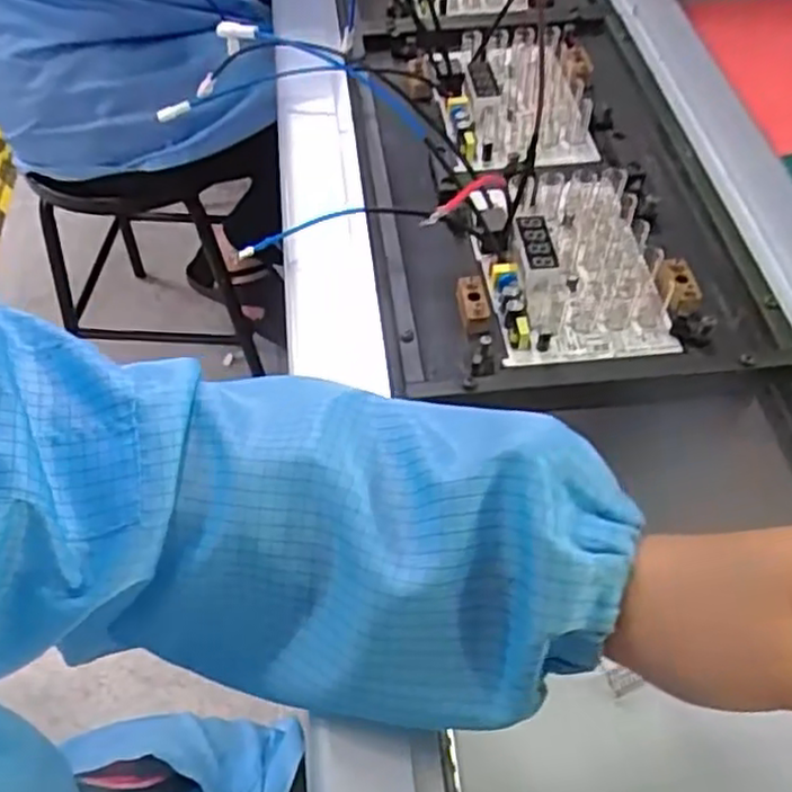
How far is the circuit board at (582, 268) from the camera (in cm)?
42.1
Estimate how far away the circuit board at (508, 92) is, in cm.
50.4
